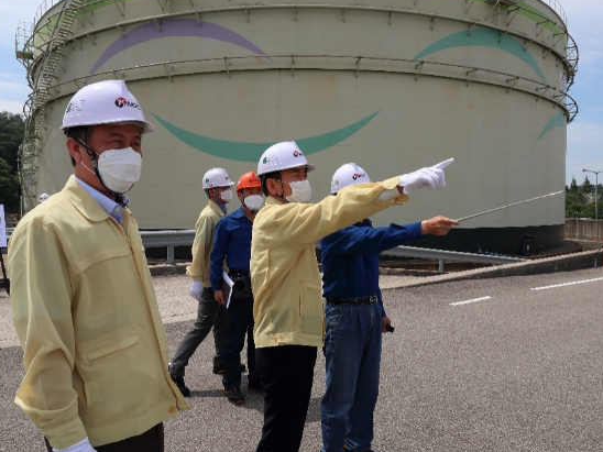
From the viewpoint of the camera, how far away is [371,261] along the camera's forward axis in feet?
12.4

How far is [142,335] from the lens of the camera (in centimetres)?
200

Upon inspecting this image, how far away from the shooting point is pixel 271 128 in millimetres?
17164

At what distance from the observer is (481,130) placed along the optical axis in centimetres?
1907

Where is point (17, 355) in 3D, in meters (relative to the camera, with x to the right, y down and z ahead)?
(-3.45, 1.57, 5.96)

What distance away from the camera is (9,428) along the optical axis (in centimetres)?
412

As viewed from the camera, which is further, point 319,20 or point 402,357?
point 319,20

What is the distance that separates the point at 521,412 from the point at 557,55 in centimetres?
2264

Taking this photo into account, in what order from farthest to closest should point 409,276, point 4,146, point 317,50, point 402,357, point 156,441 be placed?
point 4,146
point 317,50
point 409,276
point 402,357
point 156,441

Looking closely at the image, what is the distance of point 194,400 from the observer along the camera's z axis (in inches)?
192

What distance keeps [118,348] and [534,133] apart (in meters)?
22.5

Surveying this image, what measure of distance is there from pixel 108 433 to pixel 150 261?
641 inches

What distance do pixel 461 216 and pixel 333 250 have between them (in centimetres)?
1608

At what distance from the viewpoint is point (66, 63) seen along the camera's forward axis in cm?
2033

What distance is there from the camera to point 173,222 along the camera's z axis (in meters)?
18.1

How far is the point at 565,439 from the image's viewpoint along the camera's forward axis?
3.97 meters

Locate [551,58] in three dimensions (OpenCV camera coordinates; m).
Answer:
(11.34, -7.58, 22.36)

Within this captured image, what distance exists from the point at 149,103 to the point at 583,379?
652 inches

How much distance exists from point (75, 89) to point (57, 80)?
1.56 m

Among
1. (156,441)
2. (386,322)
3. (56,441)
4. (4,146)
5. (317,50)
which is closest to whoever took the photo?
(56,441)

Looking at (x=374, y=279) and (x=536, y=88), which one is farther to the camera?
(x=536, y=88)

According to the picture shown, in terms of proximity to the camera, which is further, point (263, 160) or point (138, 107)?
point (263, 160)

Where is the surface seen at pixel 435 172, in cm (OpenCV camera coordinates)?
(73, -29, 267)
